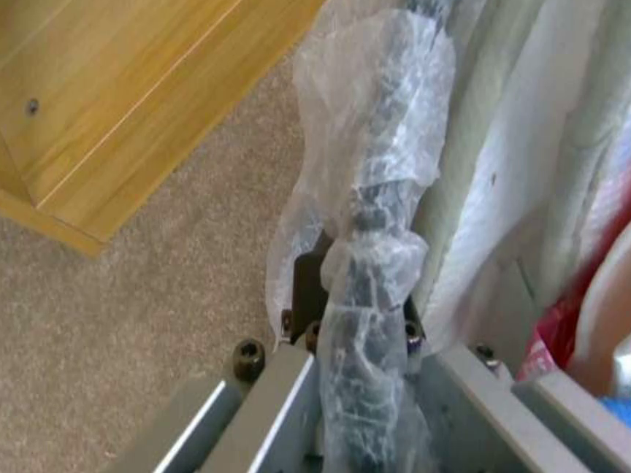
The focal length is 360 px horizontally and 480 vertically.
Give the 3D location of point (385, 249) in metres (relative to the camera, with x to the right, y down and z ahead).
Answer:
(0.019, 0.003, 0.097)

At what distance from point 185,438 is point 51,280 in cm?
40.3

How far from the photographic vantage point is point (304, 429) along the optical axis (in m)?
0.09

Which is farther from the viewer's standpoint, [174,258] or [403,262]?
[174,258]

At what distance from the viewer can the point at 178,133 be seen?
366 mm

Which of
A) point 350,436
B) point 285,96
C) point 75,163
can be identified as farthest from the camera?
point 285,96

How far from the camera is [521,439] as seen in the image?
0.07 meters

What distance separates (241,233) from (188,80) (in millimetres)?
122

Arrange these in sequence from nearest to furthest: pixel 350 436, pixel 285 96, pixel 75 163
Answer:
pixel 350 436 → pixel 75 163 → pixel 285 96

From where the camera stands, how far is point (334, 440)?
3.63 inches

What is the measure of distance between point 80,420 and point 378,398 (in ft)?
1.22

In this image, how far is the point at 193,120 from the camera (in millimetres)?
371

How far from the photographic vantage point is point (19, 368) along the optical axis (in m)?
0.36

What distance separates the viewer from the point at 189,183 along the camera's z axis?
38.6 cm

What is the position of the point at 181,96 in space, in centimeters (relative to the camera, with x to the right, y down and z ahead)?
(-13.1, -10.2, 34.6)

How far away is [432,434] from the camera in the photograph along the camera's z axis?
0.309ft

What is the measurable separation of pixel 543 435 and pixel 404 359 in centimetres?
3.4

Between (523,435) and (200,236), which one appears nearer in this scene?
(523,435)

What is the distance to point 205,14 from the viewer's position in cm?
32.2

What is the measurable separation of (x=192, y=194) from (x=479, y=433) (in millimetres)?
356

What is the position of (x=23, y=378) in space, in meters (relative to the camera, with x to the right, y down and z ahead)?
(-0.304, 0.111, 0.357)

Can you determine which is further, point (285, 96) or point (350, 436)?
point (285, 96)

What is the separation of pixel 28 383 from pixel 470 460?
439 millimetres
